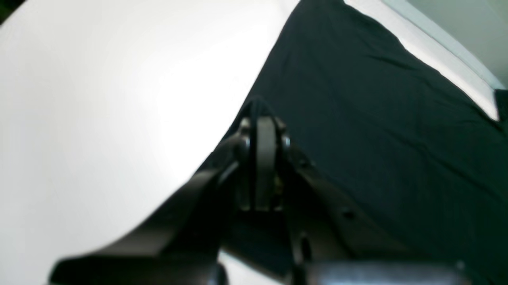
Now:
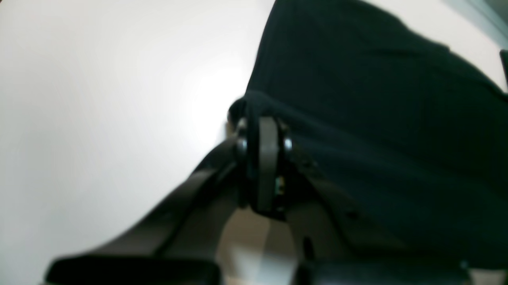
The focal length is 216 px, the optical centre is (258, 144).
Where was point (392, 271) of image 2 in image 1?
on the gripper
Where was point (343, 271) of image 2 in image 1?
on the gripper
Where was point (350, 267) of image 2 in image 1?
on the gripper
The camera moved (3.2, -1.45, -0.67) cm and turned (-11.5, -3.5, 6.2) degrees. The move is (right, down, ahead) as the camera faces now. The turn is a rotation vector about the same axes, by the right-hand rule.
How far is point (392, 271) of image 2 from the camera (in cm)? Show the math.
Match in image 1: it moves with the camera, so can't triangulate
Depth by eye: about 4.0 cm
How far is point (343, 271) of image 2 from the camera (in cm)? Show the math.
Match in image 1: it moves with the camera, so can't triangulate
Depth by eye: about 3.9 cm
